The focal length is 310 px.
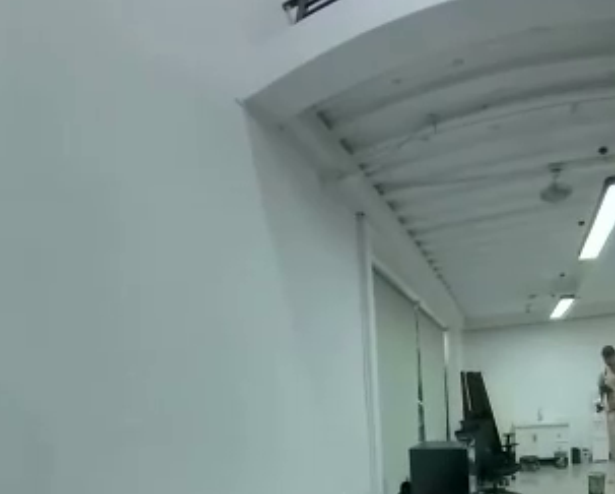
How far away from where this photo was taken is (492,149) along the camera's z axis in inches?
71.56

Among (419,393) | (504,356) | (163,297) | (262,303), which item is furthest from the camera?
(504,356)

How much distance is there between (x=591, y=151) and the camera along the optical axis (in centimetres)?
159.1

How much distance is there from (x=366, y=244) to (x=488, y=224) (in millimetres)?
1261

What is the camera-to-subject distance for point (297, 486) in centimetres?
96.3

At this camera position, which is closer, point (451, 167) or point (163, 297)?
point (163, 297)

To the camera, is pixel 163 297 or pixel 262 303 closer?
pixel 163 297

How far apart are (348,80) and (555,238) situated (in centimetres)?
256.7

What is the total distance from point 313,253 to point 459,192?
1353mm

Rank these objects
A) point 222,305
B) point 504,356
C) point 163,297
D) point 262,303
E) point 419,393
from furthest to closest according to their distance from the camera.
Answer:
point 504,356, point 419,393, point 262,303, point 222,305, point 163,297

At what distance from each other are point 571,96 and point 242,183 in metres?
1.76

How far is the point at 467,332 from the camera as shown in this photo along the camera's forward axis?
434.2 centimetres

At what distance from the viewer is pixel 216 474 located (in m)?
0.74

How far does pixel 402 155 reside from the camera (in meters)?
1.99

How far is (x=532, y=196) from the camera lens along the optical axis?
209.8 centimetres

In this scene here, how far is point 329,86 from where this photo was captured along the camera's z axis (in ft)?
4.42

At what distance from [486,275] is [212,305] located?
11.258 ft

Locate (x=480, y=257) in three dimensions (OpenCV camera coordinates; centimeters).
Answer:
(183.1, 2.3, 302.7)

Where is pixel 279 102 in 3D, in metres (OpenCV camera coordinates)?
(-0.135, -0.654, 1.434)

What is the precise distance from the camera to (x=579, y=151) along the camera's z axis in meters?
1.63

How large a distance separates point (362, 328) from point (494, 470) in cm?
287.6

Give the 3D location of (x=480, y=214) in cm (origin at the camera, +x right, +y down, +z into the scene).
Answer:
(142.5, -34.4, 241.6)

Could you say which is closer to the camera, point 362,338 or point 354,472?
point 354,472
